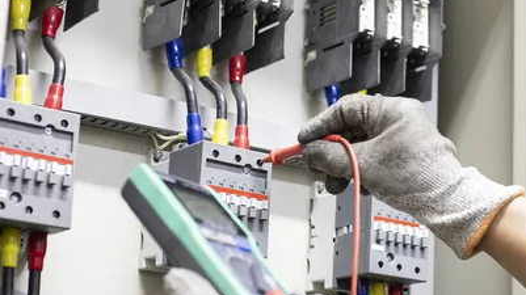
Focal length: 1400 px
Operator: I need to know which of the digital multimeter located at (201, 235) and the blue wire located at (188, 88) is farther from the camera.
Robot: The blue wire
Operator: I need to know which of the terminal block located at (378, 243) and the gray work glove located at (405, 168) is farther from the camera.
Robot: The terminal block
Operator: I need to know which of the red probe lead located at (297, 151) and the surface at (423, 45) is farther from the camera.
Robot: The surface at (423, 45)
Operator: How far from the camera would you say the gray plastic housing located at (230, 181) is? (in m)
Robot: Approximately 1.358 meters
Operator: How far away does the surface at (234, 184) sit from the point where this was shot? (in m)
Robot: Approximately 1.359 meters
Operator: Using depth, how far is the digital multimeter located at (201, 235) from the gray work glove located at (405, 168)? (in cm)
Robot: Approximately 26.9 centimeters
